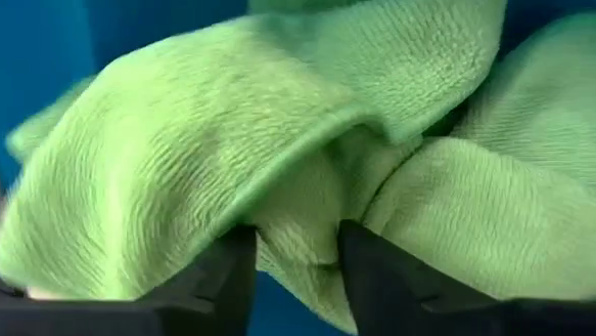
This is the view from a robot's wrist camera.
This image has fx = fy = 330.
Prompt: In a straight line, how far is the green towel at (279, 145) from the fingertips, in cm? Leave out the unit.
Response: 3.6

